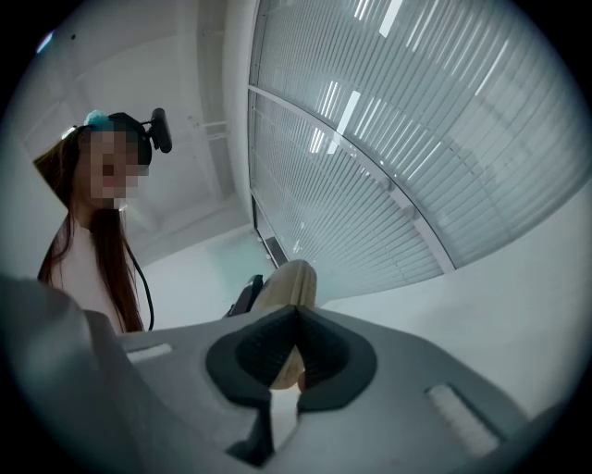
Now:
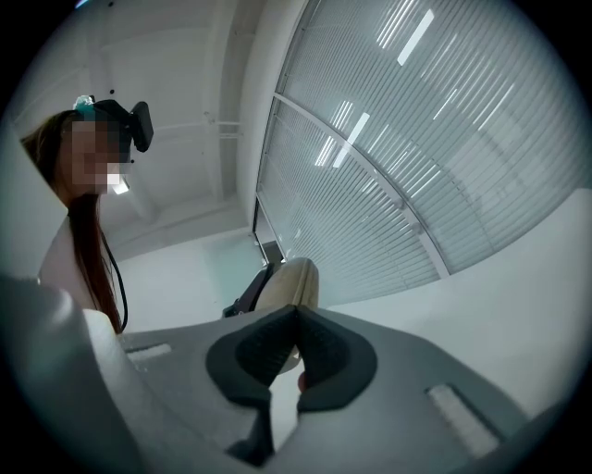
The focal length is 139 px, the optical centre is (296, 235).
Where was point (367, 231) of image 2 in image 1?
[359, 223]
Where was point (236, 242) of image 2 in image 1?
[239, 240]
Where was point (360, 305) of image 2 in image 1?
[359, 302]
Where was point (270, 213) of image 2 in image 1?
[266, 209]
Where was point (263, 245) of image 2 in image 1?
[266, 241]
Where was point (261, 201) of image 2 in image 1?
[256, 197]
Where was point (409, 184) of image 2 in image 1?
[403, 165]
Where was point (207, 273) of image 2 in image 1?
[214, 274]
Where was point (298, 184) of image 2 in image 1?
[286, 177]
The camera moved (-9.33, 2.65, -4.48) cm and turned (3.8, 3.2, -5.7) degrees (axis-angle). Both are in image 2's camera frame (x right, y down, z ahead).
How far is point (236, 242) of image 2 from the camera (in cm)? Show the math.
In image 1: (239, 240)
Lens distortion: small
Corrected for the turn = (239, 240) rotated by (-3.8, -3.2, 5.7) degrees = (229, 243)
Parallax in x = 229 - 236 = -7 px, too small to triangulate
Depth by eye ~ 244.1 cm
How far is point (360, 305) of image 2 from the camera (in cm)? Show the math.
In image 1: (359, 302)
Lens distortion: too large to triangulate
Depth by eye ~ 62.8 cm
